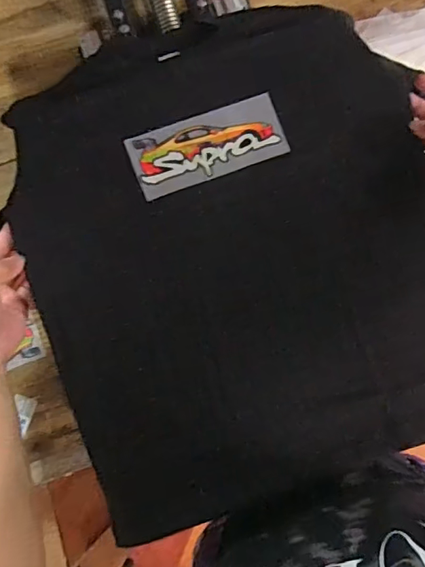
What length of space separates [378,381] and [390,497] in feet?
0.357

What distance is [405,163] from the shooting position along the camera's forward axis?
504 mm

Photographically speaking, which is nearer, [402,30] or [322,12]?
[322,12]

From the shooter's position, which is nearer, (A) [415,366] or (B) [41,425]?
(A) [415,366]

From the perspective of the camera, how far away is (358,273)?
503 millimetres

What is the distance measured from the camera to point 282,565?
0.363 m

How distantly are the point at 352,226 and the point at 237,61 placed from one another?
0.221m

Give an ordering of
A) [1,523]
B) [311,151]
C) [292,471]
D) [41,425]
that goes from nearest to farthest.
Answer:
[1,523]
[292,471]
[311,151]
[41,425]

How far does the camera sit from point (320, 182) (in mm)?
514

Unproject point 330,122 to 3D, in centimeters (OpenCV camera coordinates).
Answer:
(12.7, -17.2, 51.6)

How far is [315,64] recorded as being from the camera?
0.520m

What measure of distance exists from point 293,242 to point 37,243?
259 millimetres

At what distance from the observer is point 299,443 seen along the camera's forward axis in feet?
1.564

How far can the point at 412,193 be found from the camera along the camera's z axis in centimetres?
50.2

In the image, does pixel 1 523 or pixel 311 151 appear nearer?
pixel 1 523

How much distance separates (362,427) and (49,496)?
0.468m

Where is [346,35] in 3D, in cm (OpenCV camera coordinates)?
(14.4, -26.4, 51.3)

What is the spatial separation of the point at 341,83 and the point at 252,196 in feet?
0.506

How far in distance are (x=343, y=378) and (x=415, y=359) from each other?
0.075 meters

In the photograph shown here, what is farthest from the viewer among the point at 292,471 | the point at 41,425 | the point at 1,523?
the point at 41,425

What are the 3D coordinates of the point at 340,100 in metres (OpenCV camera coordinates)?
(0.137, -0.194, 0.515)

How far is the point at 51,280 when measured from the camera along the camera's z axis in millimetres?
512

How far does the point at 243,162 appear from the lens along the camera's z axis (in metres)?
0.525
